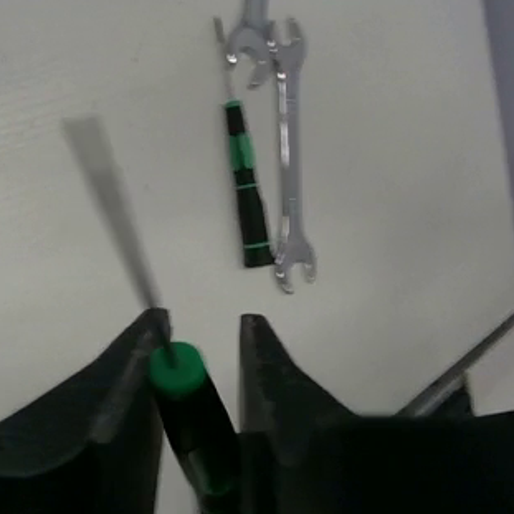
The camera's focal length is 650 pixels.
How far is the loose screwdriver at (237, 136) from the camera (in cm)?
37.3
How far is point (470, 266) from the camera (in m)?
0.55
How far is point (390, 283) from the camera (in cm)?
47.9
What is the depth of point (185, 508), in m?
0.36
